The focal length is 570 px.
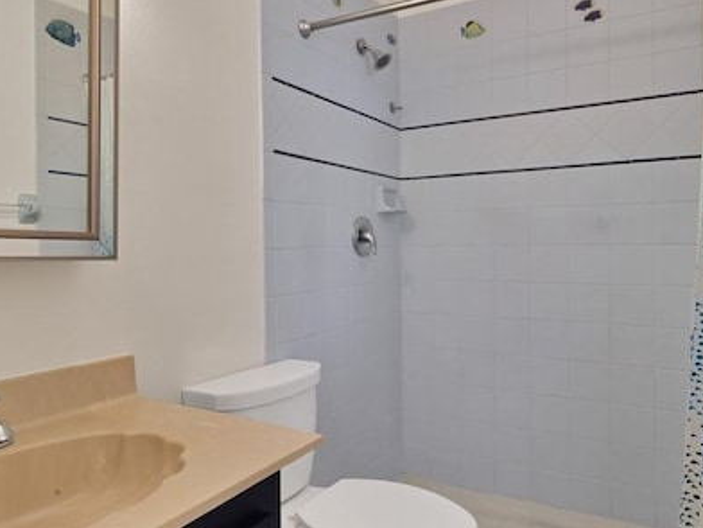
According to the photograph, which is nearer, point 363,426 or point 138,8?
point 138,8

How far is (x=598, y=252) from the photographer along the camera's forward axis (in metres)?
2.22

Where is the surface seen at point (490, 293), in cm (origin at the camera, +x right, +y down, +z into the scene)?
(61, 13, 245)

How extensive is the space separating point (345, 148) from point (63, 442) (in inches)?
59.4

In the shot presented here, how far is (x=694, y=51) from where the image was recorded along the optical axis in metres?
2.03

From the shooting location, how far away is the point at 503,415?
2446 millimetres

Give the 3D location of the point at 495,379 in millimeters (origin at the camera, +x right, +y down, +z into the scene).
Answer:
(631, 504, 2455)

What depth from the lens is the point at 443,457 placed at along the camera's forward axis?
2587 millimetres

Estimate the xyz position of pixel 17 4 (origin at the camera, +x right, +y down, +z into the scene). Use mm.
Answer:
(-640, -497, 1100)

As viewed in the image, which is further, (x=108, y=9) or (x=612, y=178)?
(x=612, y=178)

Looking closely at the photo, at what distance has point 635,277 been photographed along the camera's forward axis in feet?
7.08

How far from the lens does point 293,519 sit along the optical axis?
1388 millimetres

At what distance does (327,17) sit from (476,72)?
74 cm

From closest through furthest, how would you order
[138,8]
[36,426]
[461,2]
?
[36,426] → [138,8] → [461,2]

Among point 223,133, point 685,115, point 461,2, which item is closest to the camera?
point 223,133

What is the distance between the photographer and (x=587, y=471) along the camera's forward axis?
2.27m

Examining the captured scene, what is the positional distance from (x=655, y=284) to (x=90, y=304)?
193cm

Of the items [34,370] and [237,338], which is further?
[237,338]

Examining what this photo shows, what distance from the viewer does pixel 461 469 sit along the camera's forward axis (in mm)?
2544

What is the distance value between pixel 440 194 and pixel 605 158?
0.70 metres

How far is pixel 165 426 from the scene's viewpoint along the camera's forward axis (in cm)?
110

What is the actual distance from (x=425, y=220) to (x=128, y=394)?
1632 millimetres

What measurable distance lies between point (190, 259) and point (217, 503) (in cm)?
82
